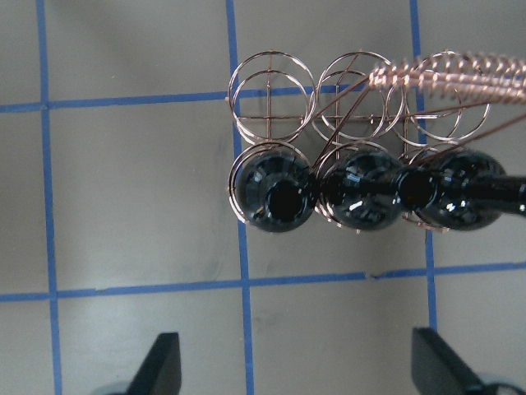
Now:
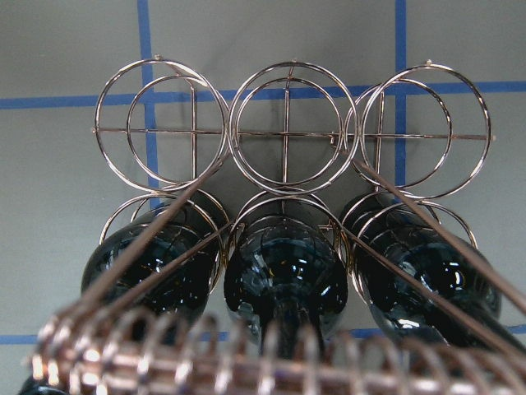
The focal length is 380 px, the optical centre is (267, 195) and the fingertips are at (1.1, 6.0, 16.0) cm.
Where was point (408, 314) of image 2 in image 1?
[453, 196]
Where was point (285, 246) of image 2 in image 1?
[367, 158]
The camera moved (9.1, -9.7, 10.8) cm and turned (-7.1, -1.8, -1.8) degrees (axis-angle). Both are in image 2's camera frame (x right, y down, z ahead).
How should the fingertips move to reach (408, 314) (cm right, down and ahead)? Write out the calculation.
In image 1: (453, 196)
Lens distortion: small
Corrected for the turn = (453, 196) rotated by (7.1, 1.8, 1.8) degrees = (470, 155)
Shift in y = 155 - 314 = -159 px
Pixels from centre = 155 - 195 = -40 px
Depth = (focal length * move down - pixels from centre * move ahead) / shift = (380 * (-9.7) - (-40) * 10.8) / (-159) = (-3686 - (-432)) / (-159) = -3254 / (-159) = 20.5 cm
Right of the camera = (x - centre x) * depth / focal length = (408 - 267) * 20.5 / 380 = 7.6 cm
Down from the camera = (y - centre y) * depth / focal length = (314 - 195) * 20.5 / 380 = 6.4 cm
From the fingertips = (right, down, depth) - fingertips = (7.6, 6.4, 20.5) - (1.1, 6.0, 16.0) = (6.5, 0.4, 4.5) cm
Between the fingers? no
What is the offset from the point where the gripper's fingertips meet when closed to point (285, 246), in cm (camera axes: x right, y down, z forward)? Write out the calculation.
In image 1: (367, 158)
Lens distortion: small
Corrected for the turn = (367, 158) rotated by (7.1, 1.8, 1.8) degrees = (384, 113)
Shift in y = 113 - 246 = -133 px
Pixels from centre = 113 - 195 = -82 px
Depth = (focal length * move down - pixels from centre * move ahead) / shift = (380 * (-9.7) - (-82) * 10.8) / (-133) = (-3686 - (-885.6)) / (-133) = -2800.4 / (-133) = 21.1 cm
Right of the camera = (x - centre x) * depth / focal length = (285 - 267) * 21.1 / 380 = 1.0 cm
Down from the camera = (y - centre y) * depth / focal length = (246 - 195) * 21.1 / 380 = 2.8 cm
From the fingertips = (right, down, depth) - fingertips = (1.0, 2.8, 21.1) - (1.1, 6.0, 16.0) = (-0.1, -3.2, 5.1) cm
Between the fingers? no
